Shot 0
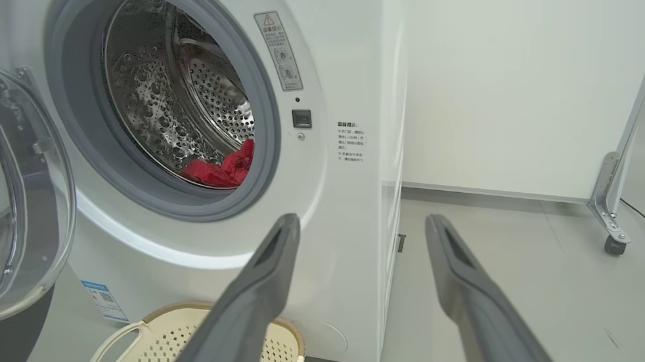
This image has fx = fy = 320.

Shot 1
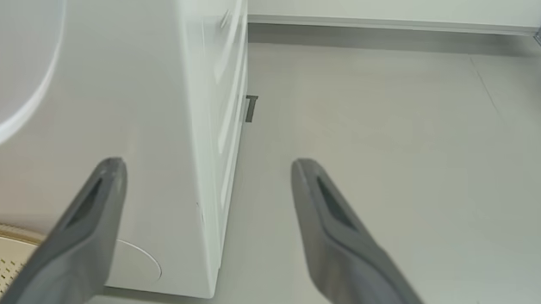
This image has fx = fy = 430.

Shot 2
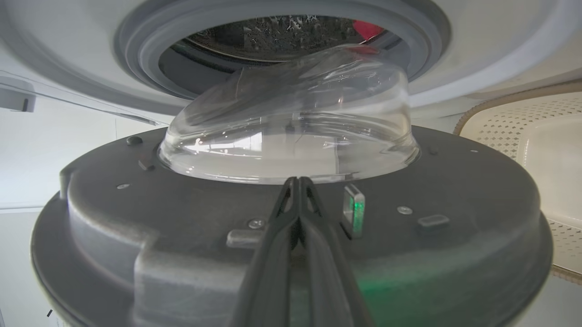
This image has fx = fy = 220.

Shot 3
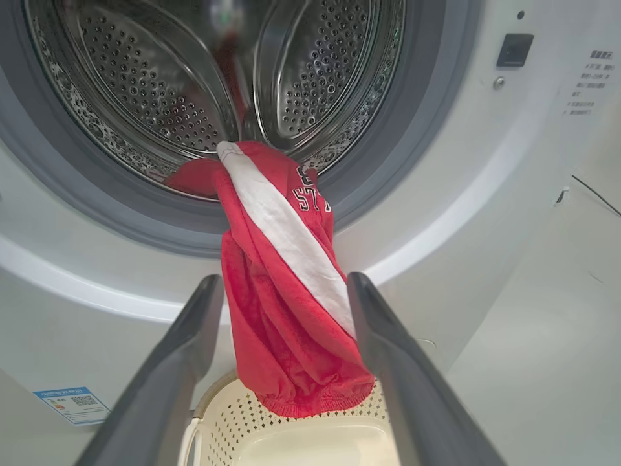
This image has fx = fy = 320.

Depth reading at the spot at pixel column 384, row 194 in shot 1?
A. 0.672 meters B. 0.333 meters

A

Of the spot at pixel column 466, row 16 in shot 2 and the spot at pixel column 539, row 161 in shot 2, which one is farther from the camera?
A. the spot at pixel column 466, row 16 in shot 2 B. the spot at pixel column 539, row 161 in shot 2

B

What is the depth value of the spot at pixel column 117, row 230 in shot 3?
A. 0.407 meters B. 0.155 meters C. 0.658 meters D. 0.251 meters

D

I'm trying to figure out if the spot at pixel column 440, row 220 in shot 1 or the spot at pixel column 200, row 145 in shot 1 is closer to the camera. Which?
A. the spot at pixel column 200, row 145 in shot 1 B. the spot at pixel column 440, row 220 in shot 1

A

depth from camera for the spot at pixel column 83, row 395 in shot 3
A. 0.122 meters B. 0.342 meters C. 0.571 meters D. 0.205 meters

B

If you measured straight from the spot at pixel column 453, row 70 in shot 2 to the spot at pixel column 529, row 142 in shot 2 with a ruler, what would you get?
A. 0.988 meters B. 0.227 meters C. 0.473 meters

B

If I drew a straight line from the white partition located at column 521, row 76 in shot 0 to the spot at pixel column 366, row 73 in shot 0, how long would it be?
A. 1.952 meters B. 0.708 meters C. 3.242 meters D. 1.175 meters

B

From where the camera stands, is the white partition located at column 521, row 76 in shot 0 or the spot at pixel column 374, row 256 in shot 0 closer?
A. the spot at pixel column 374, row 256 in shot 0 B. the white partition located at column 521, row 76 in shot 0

A

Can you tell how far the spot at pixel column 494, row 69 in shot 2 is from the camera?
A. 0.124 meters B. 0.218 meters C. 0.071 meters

B

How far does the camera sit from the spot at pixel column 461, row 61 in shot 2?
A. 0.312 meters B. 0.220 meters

B

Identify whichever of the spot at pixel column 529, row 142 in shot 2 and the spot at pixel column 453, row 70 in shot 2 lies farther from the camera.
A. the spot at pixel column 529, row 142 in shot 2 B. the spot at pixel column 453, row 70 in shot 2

A

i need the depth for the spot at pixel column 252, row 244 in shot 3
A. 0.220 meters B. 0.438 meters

A

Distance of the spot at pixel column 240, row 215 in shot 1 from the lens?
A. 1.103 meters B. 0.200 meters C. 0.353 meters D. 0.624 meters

D

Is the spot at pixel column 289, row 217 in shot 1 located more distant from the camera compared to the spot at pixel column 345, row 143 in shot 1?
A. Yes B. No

B

